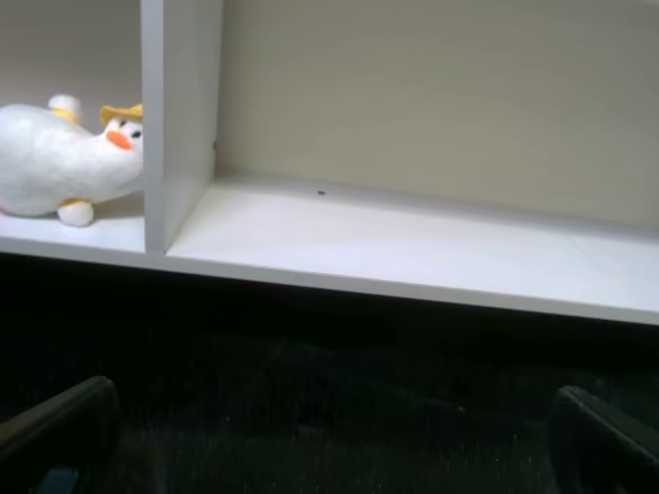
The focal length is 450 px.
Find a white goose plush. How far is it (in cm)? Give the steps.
Pixel: (48, 157)
Opposite edges: (14, 213), (27, 105)
Size in pixels = √((27 − 14)² + (213 − 105)²) = 109 px
Actual size ≈ 7.9 cm
Depth = focal length × actual size / size in pixels = 450 × 7.9 / 109 = 32.6 cm
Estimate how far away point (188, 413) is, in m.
0.309
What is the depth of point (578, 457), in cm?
8.5
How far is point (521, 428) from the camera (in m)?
0.341
